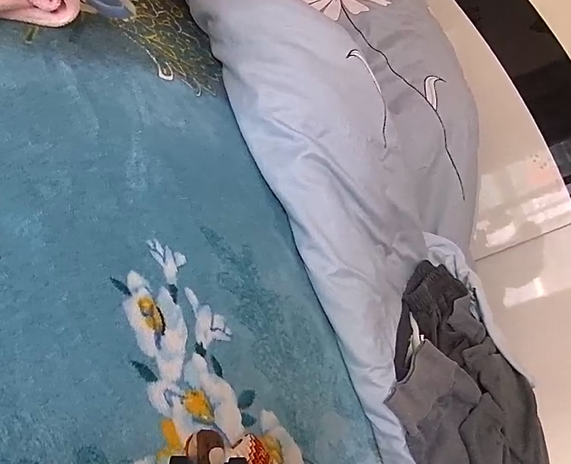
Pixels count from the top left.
Tell me how far into the scene point (337, 432) sits, measured from the camera.
A. 0.74 m
B. 0.39 m

B

Pick the farther one: point (54, 94) or the light blue daisy-print duvet seen at (344, 89).
A. point (54, 94)
B. the light blue daisy-print duvet seen at (344, 89)

B

what is distance of point (481, 244) to the camera
A. 3.52 m
B. 1.48 m
C. 2.28 m

B

Next: point (428, 92) or point (387, 385), which is closer to the camera?
A. point (387, 385)
B. point (428, 92)

A

depth of point (166, 216)
A. 0.13 m
B. 0.53 m
C. 0.20 m
D. 0.33 m

D

Estimate the distance from the camera to point (540, 328).
A. 0.96 m
B. 2.03 m
C. 1.39 m
D. 2.95 m

C

Point (428, 92) to the light blue daisy-print duvet seen at (344, 89), how far?
A. 0.27 m
B. 0.40 m

B

